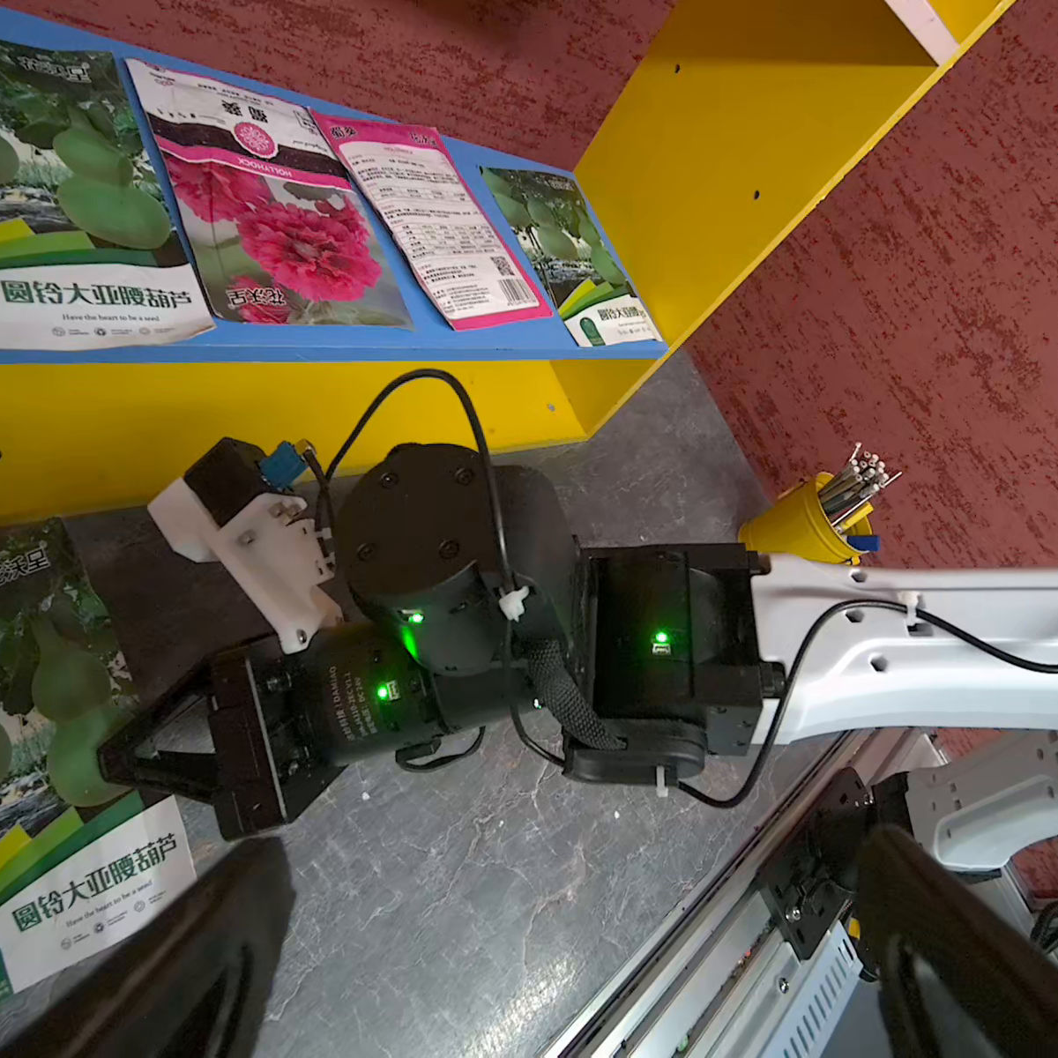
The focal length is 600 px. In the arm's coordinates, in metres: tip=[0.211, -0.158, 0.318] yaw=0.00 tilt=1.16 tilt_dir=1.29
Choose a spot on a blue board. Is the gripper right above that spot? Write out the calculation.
Blue board: at (539, 339)
Spot straight below the gripper: (245, 936)
Offset right in the picture: about 0.077 m
Offset up in the picture: about 0.343 m
Picture right, in the arm's axes = (cos(yaw), sin(yaw)) = (cos(0.00), sin(0.00)) = (1.000, 0.000)
Picture up, in the arm's axes = (-sin(yaw), cos(yaw)) = (0.000, 1.000)
Move = offset right * picture right + offset up * picture up = 0.077 * (1.000, 0.000) + 0.343 * (0.000, 1.000) = (0.077, 0.343) m
New position = tip + move = (0.211, -0.158) + (0.077, 0.343) = (0.288, 0.185) m
Length of the move = sqrt(0.077^2 + 0.343^2) = 0.352 m
Lined up (within 0.02 m)? 0.352 >= 0.02, so no
